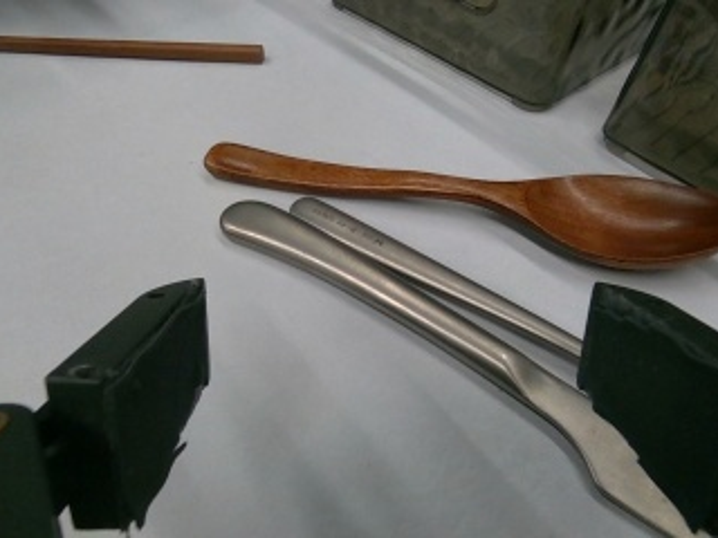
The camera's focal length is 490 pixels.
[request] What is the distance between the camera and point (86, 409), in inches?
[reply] 2.3
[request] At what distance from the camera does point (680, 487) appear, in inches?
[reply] 2.7
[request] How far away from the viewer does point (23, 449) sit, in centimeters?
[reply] 5.3
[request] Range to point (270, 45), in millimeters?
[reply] 251
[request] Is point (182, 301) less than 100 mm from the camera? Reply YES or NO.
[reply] YES
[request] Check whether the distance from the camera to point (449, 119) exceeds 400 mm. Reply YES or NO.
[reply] NO
